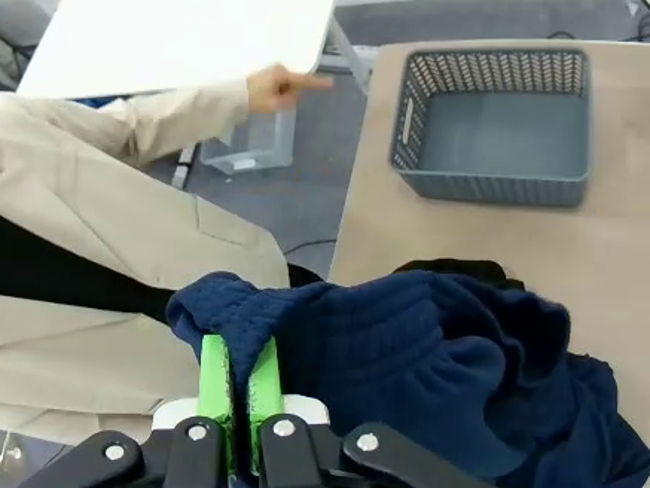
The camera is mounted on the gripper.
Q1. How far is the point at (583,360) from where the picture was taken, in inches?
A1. around 26.9 in

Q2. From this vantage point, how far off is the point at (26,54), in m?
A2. around 3.142 m

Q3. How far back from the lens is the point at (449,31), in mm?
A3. around 2034 mm

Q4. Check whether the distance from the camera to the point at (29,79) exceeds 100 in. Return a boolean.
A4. false

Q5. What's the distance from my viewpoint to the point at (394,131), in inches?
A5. around 32.2 in

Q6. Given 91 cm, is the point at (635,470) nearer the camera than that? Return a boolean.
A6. true

